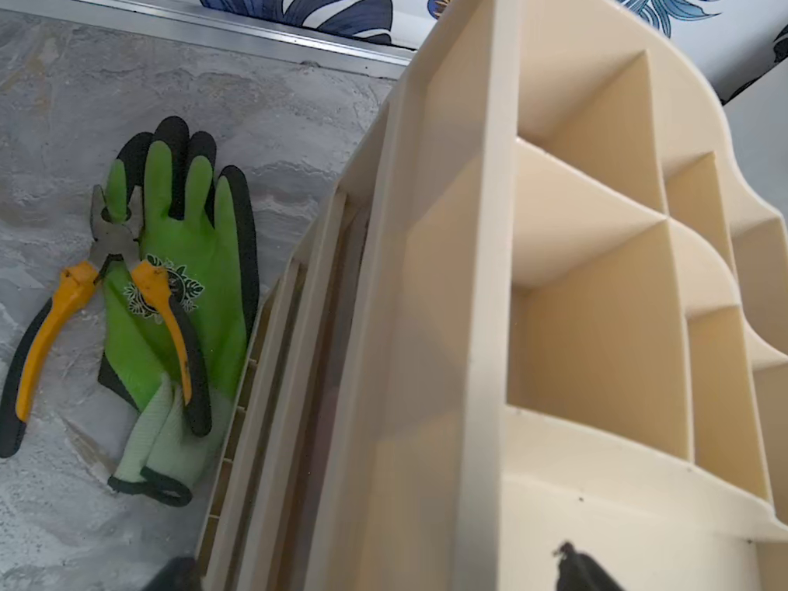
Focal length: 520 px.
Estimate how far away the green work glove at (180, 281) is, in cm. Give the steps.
Real size ~ 24.1 cm
Edge pixels: (174, 505), (185, 123)
Size in the image = sqrt((185 - 174)**2 + (505 - 123)**2) = 382 px
Distance from the camera = focal length * real size / size in the image = 520 * 24.1 / 382 = 32.8 cm
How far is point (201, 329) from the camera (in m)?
0.335
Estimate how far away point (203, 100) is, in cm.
40.4
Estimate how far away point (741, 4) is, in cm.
57.0
